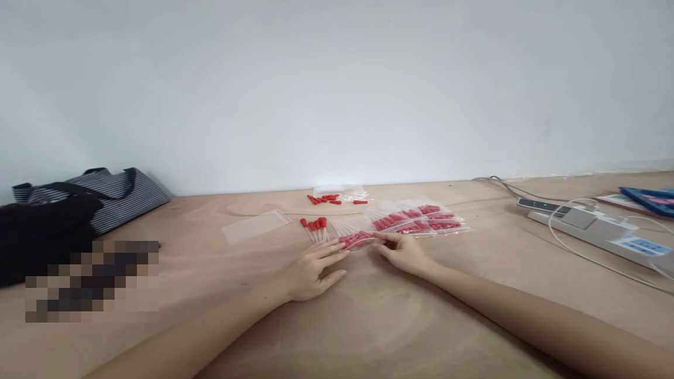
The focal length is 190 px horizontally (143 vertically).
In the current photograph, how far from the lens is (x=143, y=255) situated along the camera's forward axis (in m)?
0.40

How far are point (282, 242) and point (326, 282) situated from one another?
0.16 meters

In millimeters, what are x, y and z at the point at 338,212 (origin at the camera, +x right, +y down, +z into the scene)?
(2, 85, 528)

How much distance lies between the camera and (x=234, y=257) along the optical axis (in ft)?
1.22

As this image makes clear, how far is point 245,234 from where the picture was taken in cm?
44.1

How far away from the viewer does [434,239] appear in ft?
1.30

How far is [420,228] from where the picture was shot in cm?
42.4

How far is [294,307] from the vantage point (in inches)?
10.59

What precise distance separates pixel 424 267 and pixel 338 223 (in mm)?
234

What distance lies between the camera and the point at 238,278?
0.32 metres

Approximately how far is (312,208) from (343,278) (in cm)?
28.9

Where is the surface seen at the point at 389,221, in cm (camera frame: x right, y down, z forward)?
(12.3, 10.0, 44.5)

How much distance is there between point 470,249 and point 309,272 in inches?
12.45

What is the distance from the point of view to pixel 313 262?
11.37 inches

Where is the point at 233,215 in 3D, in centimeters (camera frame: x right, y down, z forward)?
(-29.7, 9.7, 53.1)

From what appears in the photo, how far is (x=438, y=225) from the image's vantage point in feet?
1.44
